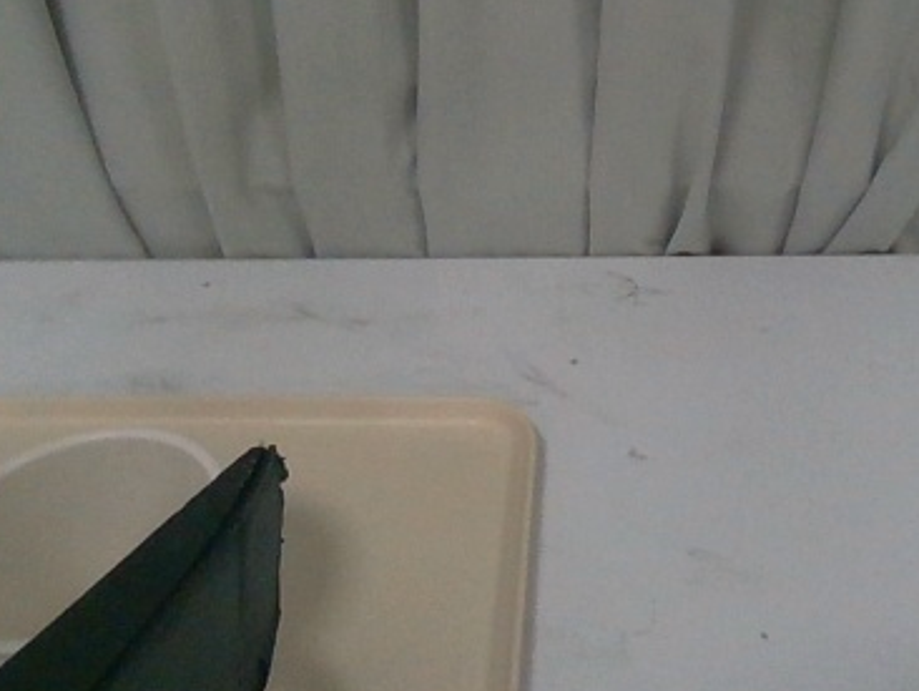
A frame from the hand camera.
Is the plate seen at (455,619) on the left or right of the gripper as seen in the photo?
From what I can see, left.
From the tips of the fingers, how far forward along the approach axis is the plate seen at (455,619)?
I'd say 19.1 centimeters.
